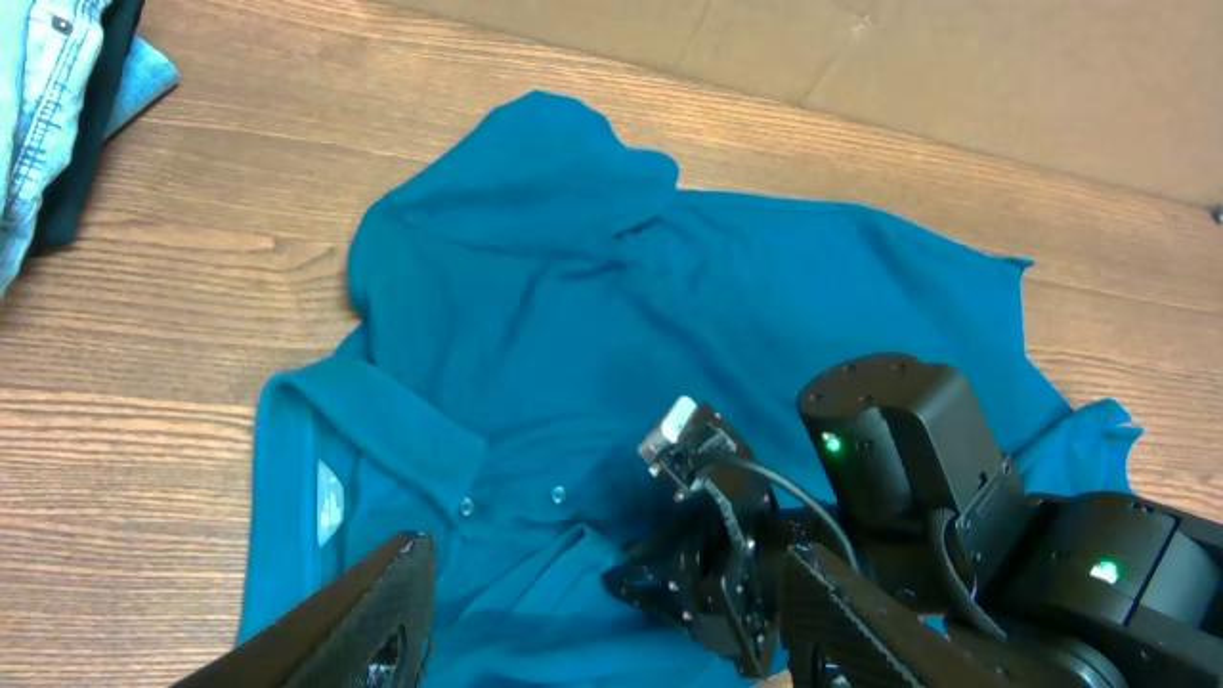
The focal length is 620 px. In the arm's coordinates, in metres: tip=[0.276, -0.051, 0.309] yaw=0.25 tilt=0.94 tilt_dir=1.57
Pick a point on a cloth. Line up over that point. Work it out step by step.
Cloth: pixel (576, 293)
Spot straight below the gripper: (441, 616)
Error right in the picture ~ 0.075 m
Error up in the picture ~ 0.233 m
Picture right, in the arm's axes = (cos(yaw), sin(yaw)) = (cos(0.25), sin(0.25)) = (0.969, 0.247)
Picture up, in the arm's axes = (-sin(yaw), cos(yaw)) = (-0.247, 0.969)
Move = error right * picture right + error up * picture up = 0.075 * (0.969, 0.247) + 0.233 * (-0.247, 0.969) = (0.015, 0.244) m
Target = tip + move = (0.276, -0.051) + (0.015, 0.244) = (0.291, 0.193) m
Distance to move = sqrt(0.015**2 + 0.244**2) = 0.244 m
Lined up to begin with (within 0.02 m)? 0.244 >= 0.02, so no
